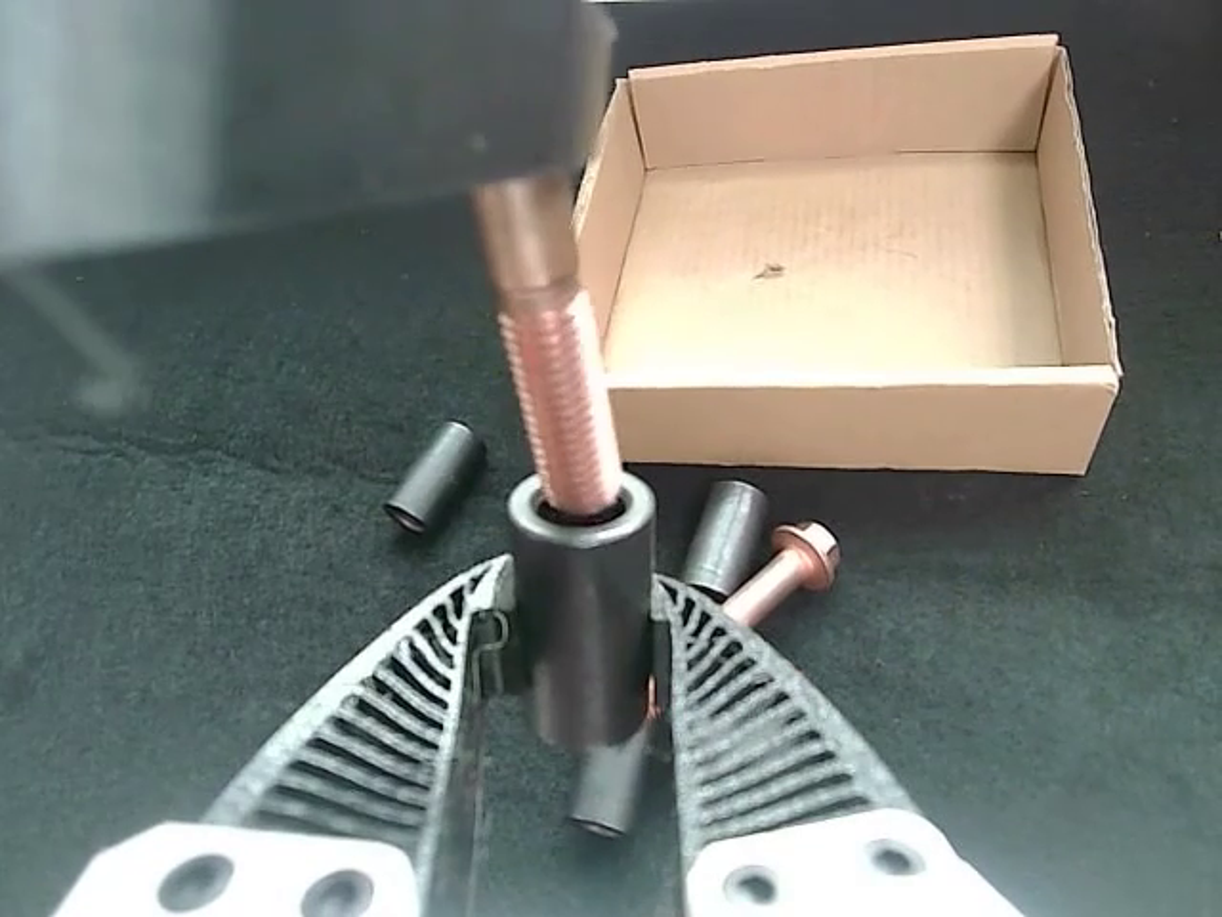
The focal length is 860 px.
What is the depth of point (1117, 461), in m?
0.253
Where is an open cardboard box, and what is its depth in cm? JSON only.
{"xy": [860, 425], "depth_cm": 25.8}
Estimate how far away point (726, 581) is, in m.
0.247
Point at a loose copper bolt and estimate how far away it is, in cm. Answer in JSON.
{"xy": [789, 564], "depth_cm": 24.8}
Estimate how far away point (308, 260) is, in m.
0.409
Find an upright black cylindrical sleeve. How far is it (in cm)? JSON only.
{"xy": [583, 639], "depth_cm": 11.6}
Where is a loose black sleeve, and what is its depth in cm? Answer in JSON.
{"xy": [432, 480], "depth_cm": 29.3}
